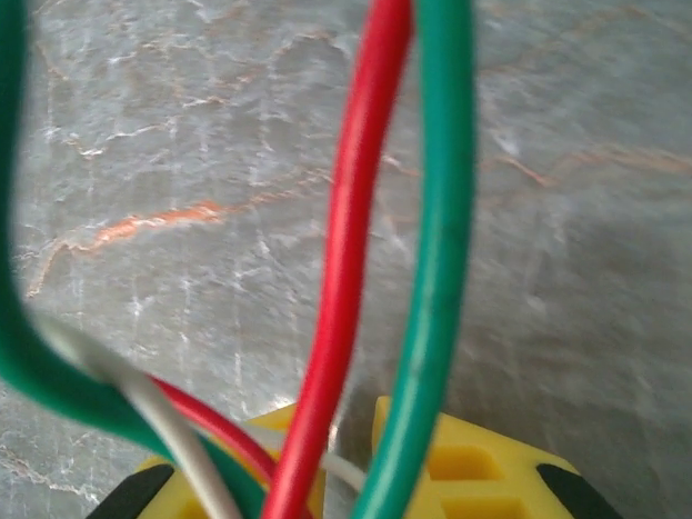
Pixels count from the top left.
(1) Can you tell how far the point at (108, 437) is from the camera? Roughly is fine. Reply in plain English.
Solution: 134 mm.
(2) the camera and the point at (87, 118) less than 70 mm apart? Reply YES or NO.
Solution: NO
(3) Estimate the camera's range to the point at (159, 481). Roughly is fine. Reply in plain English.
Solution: 61 mm.
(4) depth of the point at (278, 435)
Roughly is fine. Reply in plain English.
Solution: Estimated at 74 mm.
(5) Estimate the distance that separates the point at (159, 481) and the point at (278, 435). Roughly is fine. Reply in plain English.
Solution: Approximately 20 mm.
